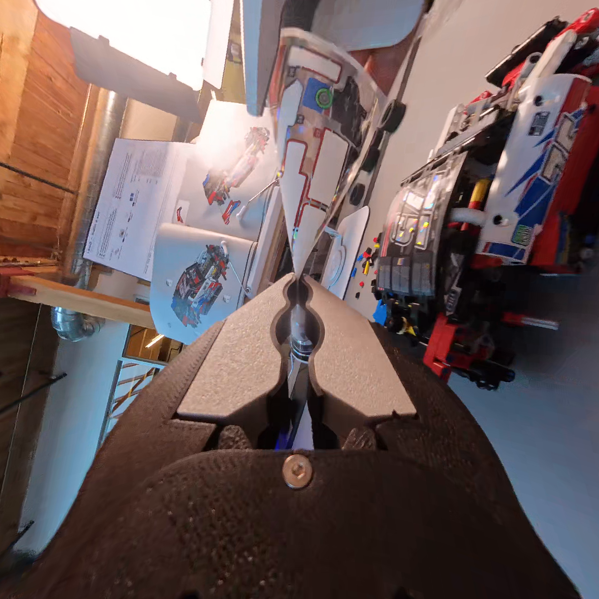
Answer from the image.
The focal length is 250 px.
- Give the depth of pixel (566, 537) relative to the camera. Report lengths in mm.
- 112 mm
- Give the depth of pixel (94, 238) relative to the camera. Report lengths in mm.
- 572 mm
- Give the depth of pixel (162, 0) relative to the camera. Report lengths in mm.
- 438 mm
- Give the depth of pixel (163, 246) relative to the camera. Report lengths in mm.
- 463 mm
